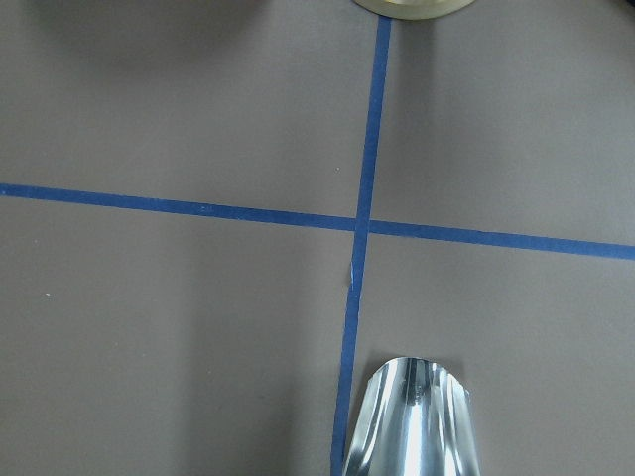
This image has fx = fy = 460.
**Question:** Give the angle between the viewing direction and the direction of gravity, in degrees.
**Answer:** 4°

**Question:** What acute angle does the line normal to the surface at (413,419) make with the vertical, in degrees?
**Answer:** 13°

